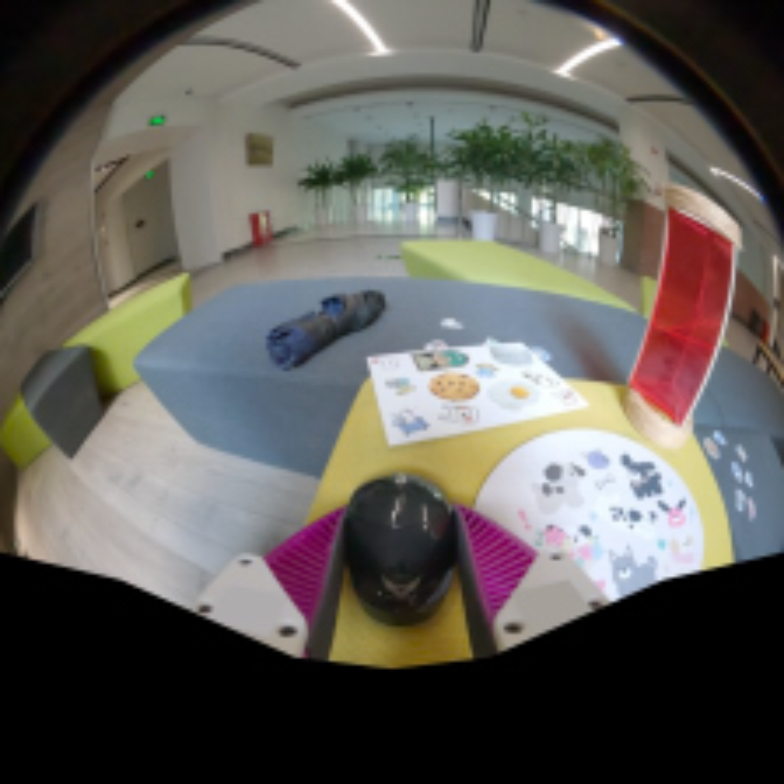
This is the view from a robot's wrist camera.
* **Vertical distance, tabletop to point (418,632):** 0 mm
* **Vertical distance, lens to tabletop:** 182 mm
